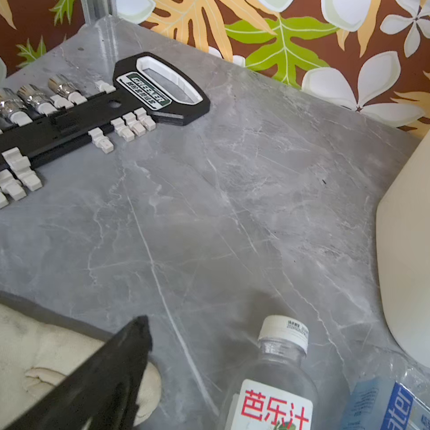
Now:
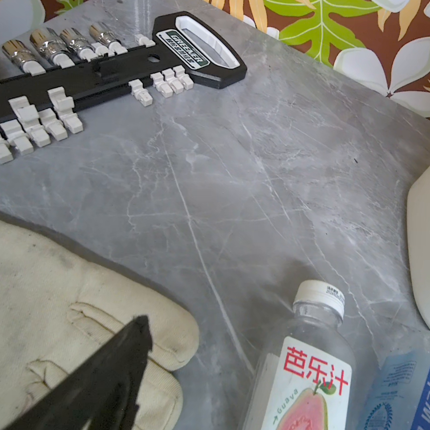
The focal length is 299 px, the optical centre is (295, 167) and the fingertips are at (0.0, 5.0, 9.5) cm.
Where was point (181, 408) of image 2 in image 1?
out of view
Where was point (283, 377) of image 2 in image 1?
[241, 422]
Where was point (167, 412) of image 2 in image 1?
out of view
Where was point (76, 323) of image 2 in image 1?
[31, 390]
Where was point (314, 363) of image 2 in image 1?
[272, 404]
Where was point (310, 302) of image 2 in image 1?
[272, 339]
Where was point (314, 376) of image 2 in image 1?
[273, 418]
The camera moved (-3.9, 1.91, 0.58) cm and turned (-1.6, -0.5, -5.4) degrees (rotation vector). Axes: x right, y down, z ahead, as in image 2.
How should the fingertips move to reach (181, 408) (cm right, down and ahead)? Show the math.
Match in image 1: out of view, so can't triangulate
Depth by eye ≈ 19.0 cm
Right of the camera ≈ -7.2 cm
Down from the camera ≈ 14.4 cm
Offset = (right, down, depth) − fingertips = (-7.2, 14.4, 19.0) − (0.0, 5.0, 9.5) = (-7.2, 9.4, 9.5) cm
Is that point where the fingertips would close? no
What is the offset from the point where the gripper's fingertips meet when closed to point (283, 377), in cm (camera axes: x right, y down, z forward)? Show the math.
Match in image 1: (241, 422)
Lens distortion: small
Without the rotation = (241, 422) rotated by (1.6, 0.5, 5.4) degrees = (222, 402)
Parallax in x = 222 − 283 = -61 px
Pixels from centre = 222 − 295 = -73 px
Depth = (focal length × move right − pixels from centre × move ahead) ÷ parallax = (299 × (-3.9) − (-73) × 0.58) ÷ (-61) = (-1166.1 − (-42.34)) ÷ (-61) = -1123.76 ÷ (-61) = 18.4 cm
Right of the camera ≈ -0.7 cm
Down from the camera ≈ 12.0 cm
Offset = (right, down, depth) − fingertips = (-0.7, 12.0, 18.4) − (0.0, 5.0, 9.5) = (-0.7, 7.0, 8.9) cm
Is that point where the fingertips would close? no
